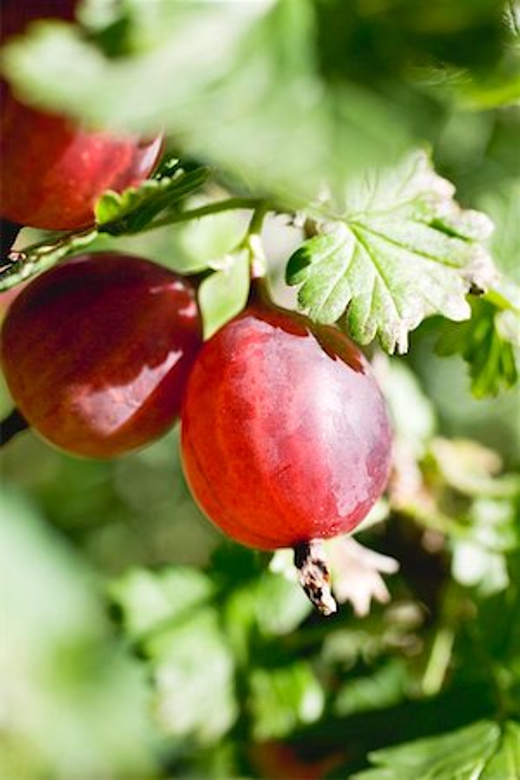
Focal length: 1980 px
**Question:** Would the gooseberry near [283, 434] make it through a 0.04 metres-wide passage?
**Answer:** yes

**Question:** width of the lobed leaf near [394, 257]?
**Answer:** roughly 0.017 metres

**Question:** i need the depth for the lobed leaf near [394, 257]
**Answer:** roughly 0.168 metres

**Question:** how big is the gooseberry near [283, 434] lengthwise
**Answer:** roughly 0.026 metres

